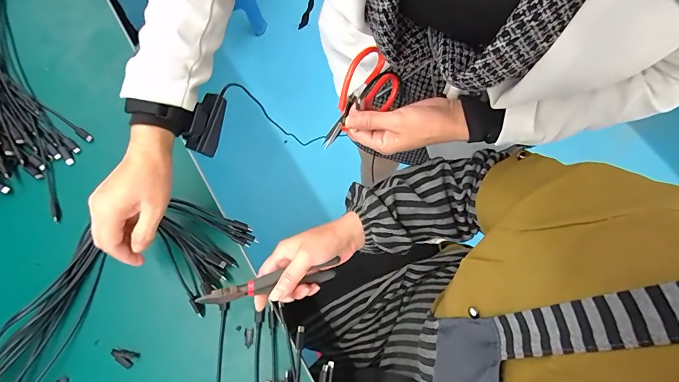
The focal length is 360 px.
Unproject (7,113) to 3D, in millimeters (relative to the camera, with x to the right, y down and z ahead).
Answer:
(-487, -114, 528)

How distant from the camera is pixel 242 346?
0.446 meters

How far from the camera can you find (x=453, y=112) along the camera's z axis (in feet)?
1.275

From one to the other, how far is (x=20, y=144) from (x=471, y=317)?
0.628 metres

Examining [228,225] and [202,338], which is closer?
[202,338]

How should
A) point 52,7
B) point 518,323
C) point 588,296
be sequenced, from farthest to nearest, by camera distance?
point 52,7 > point 518,323 > point 588,296

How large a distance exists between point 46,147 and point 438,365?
591 mm

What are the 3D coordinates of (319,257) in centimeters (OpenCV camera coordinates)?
(-2.1, 7.1, 38.4)

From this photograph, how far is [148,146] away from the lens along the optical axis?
0.365m

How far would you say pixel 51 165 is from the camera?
20.16 inches

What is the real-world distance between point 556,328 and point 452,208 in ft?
0.626

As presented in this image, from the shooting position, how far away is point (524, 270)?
297mm

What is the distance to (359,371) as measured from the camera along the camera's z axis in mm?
576

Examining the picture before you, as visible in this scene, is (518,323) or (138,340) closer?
(518,323)

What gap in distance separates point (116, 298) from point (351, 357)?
1.185 ft

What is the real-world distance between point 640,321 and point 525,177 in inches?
6.58

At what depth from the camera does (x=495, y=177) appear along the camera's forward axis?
16.08 inches

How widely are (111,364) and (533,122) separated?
551mm

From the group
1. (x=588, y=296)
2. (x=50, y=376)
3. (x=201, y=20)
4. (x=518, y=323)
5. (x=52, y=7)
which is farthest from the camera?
(x=52, y=7)

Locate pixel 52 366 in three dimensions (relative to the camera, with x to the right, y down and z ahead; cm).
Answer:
(-34.1, 20.9, 42.8)

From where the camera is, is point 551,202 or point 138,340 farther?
point 138,340

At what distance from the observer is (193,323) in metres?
0.446

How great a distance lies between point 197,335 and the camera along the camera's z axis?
1.453 feet
